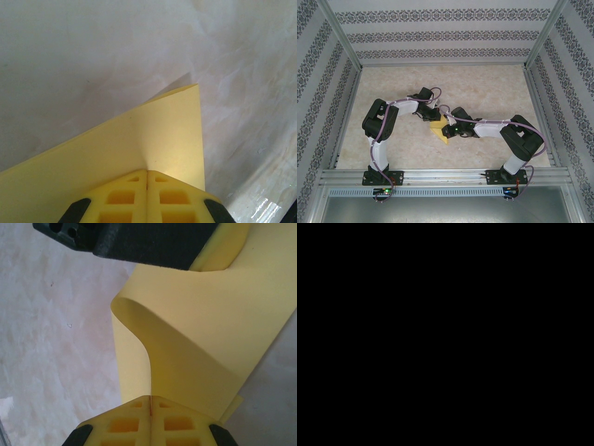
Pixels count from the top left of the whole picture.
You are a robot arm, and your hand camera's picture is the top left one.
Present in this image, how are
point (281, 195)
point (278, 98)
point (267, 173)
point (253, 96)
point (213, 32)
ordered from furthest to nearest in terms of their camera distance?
point (281, 195) > point (267, 173) > point (278, 98) > point (253, 96) > point (213, 32)

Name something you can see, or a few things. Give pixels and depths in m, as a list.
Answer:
- sheet [139,139]: 0.085 m

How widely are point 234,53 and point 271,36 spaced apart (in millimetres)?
44

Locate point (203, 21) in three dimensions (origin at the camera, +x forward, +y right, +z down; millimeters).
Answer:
(88, 28, -45)

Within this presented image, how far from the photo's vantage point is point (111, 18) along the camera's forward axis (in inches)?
2.50

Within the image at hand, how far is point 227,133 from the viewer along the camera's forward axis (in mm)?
130

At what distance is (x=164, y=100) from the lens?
87 millimetres

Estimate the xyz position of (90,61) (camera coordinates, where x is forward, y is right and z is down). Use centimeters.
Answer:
(6.4, -1.9, -1.8)

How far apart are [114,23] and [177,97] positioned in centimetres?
4.5

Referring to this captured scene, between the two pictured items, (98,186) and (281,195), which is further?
(281,195)

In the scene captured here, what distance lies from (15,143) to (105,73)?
0.037m

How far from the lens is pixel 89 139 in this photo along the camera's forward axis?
71mm

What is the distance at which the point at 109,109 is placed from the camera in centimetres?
7.3

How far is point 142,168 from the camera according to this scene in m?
0.091

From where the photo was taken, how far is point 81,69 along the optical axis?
6.3 cm

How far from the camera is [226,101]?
0.388 feet

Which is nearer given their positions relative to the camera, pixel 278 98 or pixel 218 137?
pixel 218 137
